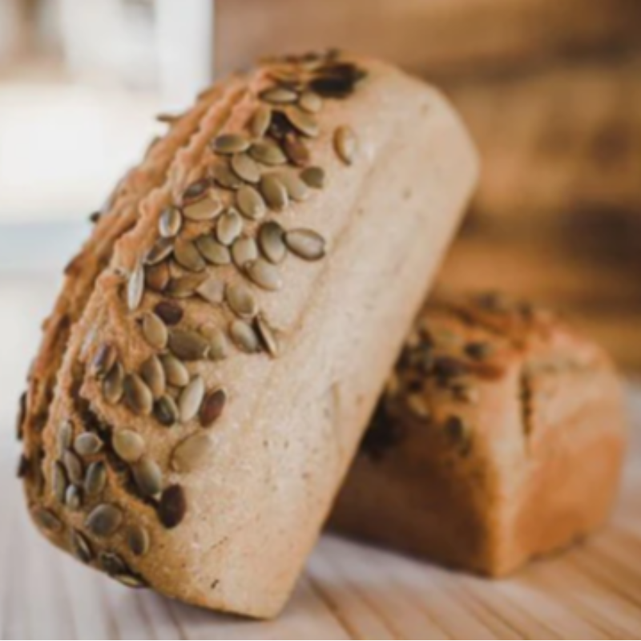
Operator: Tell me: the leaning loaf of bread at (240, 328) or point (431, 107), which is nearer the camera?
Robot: The leaning loaf of bread at (240, 328).
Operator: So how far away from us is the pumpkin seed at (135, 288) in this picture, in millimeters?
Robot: 513 mm.
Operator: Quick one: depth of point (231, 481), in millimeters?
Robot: 507 mm.
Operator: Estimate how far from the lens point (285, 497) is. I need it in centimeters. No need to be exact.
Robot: 53 cm.
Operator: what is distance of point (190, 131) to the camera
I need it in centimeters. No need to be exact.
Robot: 56 cm.
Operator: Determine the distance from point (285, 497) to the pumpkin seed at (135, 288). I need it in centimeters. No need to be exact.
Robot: 8 cm.
